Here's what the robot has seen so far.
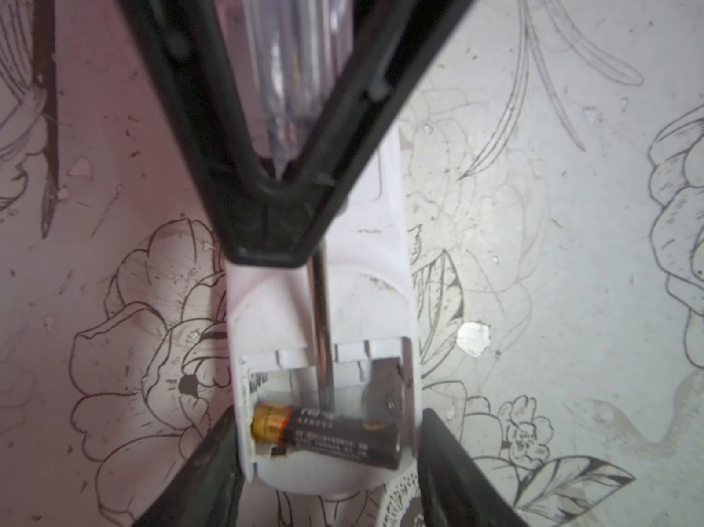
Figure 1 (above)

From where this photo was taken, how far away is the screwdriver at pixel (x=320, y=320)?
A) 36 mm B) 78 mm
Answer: B)
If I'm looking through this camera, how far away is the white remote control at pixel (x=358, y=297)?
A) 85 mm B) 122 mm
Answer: A)
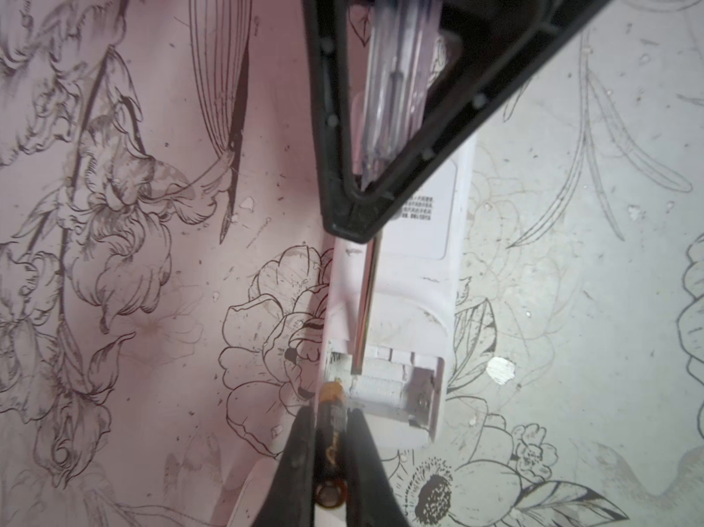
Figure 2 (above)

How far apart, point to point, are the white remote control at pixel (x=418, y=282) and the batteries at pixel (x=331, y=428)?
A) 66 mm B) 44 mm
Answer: A)
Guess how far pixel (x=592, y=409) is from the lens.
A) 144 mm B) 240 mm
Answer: A)
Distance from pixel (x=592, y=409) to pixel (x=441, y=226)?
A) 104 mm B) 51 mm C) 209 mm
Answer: A)
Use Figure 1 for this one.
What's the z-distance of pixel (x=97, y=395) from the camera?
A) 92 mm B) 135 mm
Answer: A)
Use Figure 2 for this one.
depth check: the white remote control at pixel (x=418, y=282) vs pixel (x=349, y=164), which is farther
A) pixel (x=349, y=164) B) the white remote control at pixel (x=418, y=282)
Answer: B)
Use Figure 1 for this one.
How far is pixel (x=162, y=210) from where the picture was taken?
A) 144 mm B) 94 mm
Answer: B)
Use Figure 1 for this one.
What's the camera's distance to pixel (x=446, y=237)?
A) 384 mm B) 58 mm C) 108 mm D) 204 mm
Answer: C)
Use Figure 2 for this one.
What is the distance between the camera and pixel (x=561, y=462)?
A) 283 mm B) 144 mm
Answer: B)
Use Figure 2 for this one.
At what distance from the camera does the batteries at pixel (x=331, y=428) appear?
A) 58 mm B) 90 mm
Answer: B)
